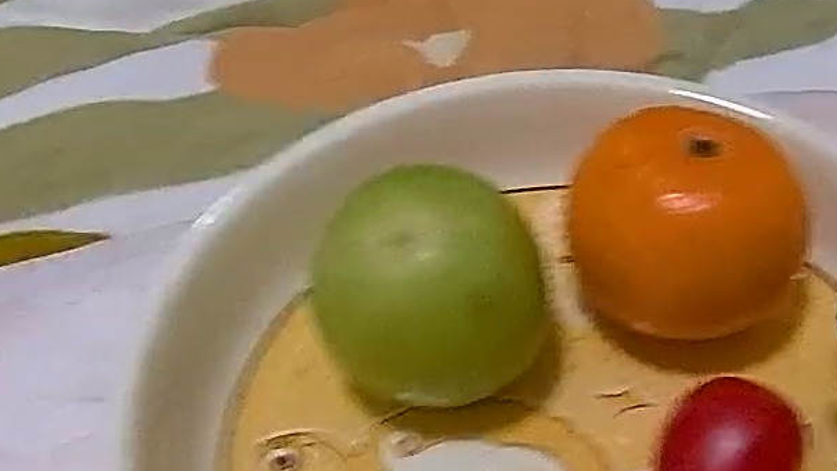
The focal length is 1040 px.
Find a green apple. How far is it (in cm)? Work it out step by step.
Location: (433, 308)
Edges: (389, 171), (466, 403)
Apparent span = sqrt((466 - 389)^2 + (403 - 171)^2) = 244 px
Physical span: about 5.2 cm
Depth = focal length * physical span / apparent span = 1040 * 5.2 / 244 = 22.2 cm
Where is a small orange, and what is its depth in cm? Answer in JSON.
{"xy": [686, 215], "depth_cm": 21.4}
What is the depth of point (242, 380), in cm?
24.2
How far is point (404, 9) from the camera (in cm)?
64.9
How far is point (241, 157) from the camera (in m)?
0.573
